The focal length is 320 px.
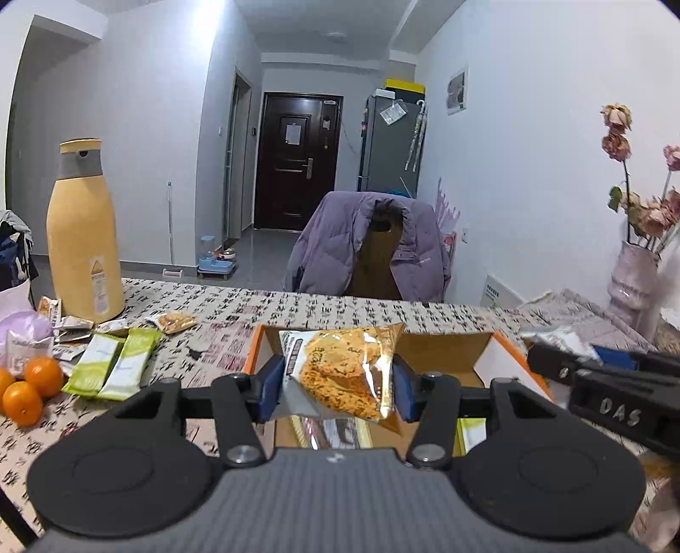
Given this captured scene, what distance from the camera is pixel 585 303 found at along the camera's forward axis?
0.67 metres

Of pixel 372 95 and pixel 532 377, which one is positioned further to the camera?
pixel 372 95

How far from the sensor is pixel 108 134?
6.990ft

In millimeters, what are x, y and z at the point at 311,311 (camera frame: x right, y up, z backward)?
(-47, -53, -594)

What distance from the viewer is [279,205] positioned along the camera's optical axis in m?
4.64

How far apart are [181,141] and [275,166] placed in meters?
2.29

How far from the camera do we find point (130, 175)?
7.541 feet

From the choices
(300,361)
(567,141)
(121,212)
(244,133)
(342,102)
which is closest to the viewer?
(300,361)

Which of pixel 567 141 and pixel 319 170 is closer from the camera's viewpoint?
pixel 567 141

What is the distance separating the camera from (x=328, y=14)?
2.46 m

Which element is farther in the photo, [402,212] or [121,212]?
[121,212]

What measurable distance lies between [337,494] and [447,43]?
9.947 ft

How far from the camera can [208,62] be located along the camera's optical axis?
6.694 feet

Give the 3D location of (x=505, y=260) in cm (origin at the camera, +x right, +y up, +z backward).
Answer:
(82.8, 11.0, -140.6)

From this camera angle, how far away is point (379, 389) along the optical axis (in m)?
0.13

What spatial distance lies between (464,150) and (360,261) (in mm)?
1298

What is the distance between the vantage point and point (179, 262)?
103.38 inches

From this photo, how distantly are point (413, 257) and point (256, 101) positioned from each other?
3912 mm

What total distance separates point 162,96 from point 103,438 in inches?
117.90

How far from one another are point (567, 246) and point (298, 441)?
3.783 ft

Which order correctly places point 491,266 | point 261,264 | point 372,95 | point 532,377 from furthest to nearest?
1. point 261,264
2. point 372,95
3. point 491,266
4. point 532,377

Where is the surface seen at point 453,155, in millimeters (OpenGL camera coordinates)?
(853, 935, -2091)

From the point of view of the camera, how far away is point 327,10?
7.783 feet
